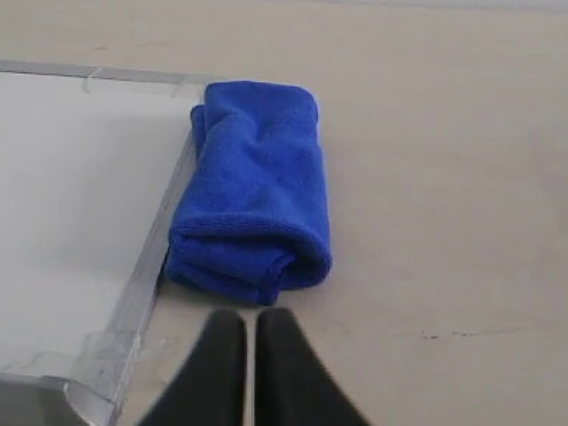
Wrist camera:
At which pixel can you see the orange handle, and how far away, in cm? I can't see the orange handle here.
